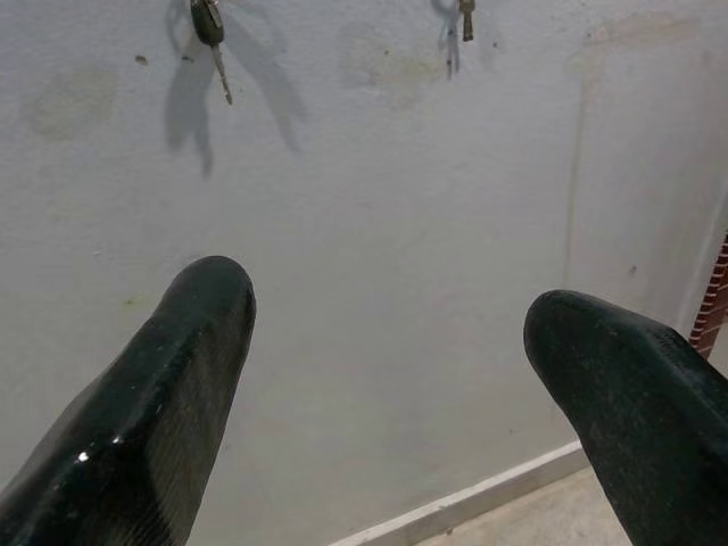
[request] the surface at (269, 51) further from lens than the surface at (418, 175)
Reply YES or NO.
[reply] NO
[request] For the surface at (206, 246) and the surface at (511, 435), whose distance to the camera is larger?
[reply] the surface at (511, 435)
[request] Depth estimate for the surface at (416, 162), please. No need to be exact.
[reply] about 51 centimetres
[request] Between the surface at (418, 175) and the surface at (269, 51), how far is it? No need to be exact.
[reply] about 20 centimetres
[request] What distance is the surface at (175, 258) from the camera at? No need to be exact.
[reply] about 46 centimetres
[request] From the camera, how far is the surface at (298, 234)? No need to be exact.
[reply] about 50 centimetres
